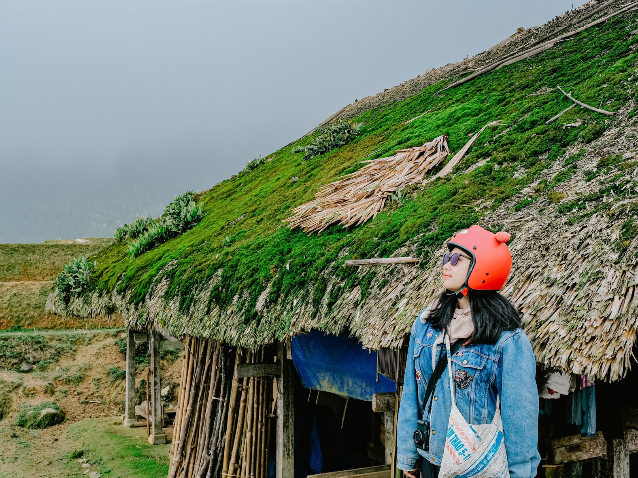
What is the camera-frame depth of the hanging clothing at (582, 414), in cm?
282.6
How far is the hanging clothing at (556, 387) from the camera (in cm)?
254.5
